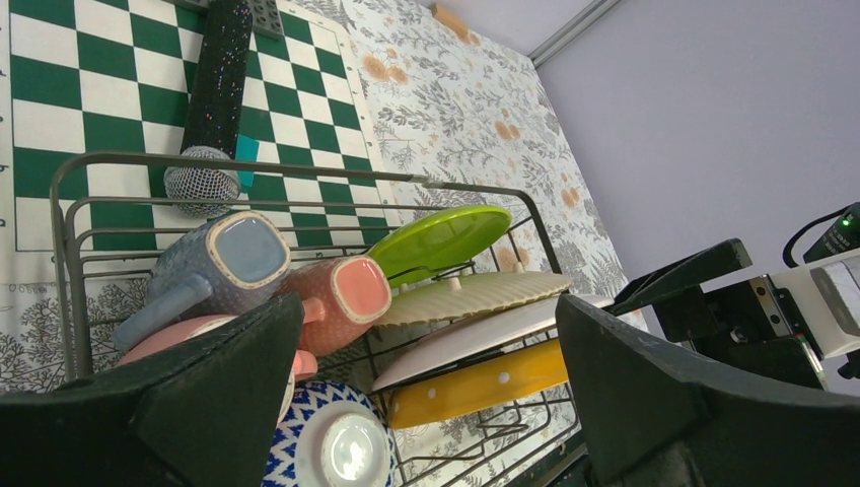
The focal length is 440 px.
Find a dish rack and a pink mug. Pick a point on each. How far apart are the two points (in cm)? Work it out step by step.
Dish rack: pixel (506, 430), depth ≈ 47.4 cm
Pink mug: pixel (342, 283), depth ≈ 27.3 cm
Gap across the image ≈ 22.4 cm
Depth gap = 47.4 - 27.3 = 20.1 cm
Straight-line distance = √(gap across the image² + depth gap²) = √(22.4² + 20.1²) = 30.1 cm
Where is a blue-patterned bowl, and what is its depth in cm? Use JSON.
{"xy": [333, 445], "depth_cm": 26.3}
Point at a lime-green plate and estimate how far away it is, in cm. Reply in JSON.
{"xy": [443, 238], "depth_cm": 35.7}
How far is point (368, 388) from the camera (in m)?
0.385
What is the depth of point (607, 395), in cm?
10.3
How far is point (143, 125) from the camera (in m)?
0.341
